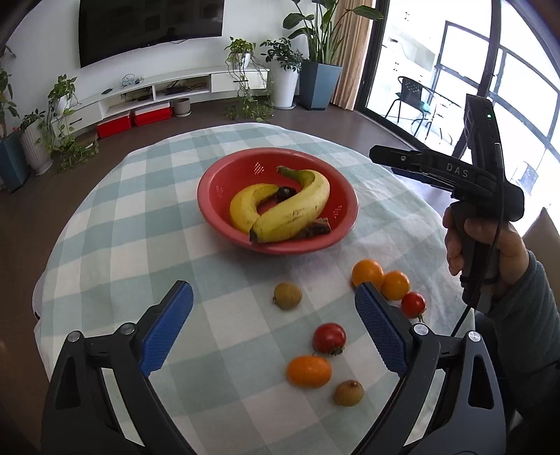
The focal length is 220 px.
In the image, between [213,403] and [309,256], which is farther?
[309,256]

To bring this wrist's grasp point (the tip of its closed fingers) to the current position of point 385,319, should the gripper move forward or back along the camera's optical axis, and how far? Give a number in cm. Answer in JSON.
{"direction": "back", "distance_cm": 5.4}

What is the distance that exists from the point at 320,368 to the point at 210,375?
0.098 metres

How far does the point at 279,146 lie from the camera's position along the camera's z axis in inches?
17.12

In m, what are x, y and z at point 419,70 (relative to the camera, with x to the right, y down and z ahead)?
(2.008, -2.108, 1.874)

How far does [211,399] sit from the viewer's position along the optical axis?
5.50 inches

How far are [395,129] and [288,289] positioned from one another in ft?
8.123

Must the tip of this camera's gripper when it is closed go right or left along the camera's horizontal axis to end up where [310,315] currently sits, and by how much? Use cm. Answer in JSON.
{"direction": "right", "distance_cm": 3.9}

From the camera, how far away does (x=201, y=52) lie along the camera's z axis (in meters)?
1.433

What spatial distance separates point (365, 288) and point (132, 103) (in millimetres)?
2102

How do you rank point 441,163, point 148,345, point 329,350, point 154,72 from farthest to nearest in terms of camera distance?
point 154,72
point 329,350
point 441,163
point 148,345

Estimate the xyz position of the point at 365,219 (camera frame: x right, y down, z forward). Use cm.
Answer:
(14.1, -0.8, 31.1)

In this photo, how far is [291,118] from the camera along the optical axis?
1.770 metres

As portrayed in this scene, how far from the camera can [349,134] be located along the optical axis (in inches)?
67.10

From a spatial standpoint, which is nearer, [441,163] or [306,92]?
[441,163]

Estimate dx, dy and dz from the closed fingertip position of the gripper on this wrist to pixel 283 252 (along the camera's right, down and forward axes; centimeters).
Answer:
(1.0, -1.0, 6.3)

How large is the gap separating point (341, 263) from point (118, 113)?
2.050 m

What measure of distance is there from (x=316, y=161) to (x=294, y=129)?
147.0 cm

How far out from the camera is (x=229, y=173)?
0.290 metres

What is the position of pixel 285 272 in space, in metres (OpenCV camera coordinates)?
(0.014, 0.054, 0.239)

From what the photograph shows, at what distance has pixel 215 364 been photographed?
16.4cm

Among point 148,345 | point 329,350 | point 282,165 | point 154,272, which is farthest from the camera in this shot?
point 282,165

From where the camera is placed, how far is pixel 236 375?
160 millimetres

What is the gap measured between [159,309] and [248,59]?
196.9 centimetres

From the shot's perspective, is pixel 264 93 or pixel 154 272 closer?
pixel 154 272

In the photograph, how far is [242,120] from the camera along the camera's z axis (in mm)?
1616

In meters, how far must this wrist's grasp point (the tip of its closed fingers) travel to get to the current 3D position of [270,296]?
0.098
